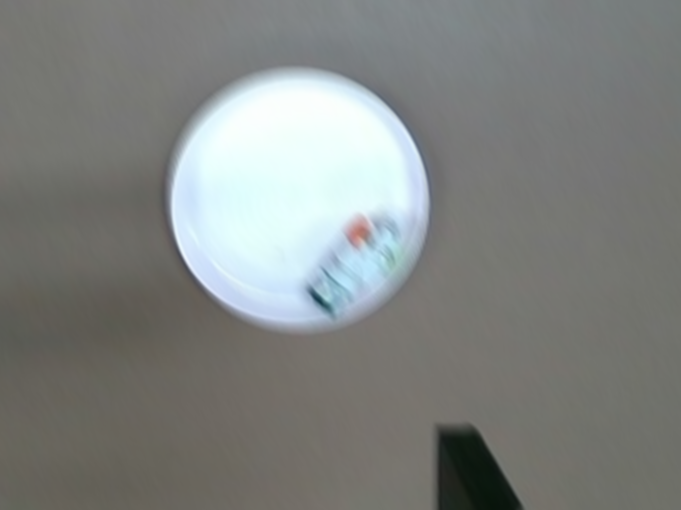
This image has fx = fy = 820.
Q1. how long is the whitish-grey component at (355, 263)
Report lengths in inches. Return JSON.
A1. {"estimate_in": 3.4}

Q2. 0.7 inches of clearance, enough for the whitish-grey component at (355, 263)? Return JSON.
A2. {"estimate": false}

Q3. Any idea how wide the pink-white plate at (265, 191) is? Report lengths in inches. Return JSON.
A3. {"estimate_in": 7.4}

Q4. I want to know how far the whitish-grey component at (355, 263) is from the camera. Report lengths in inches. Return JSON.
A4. {"estimate_in": 22.8}

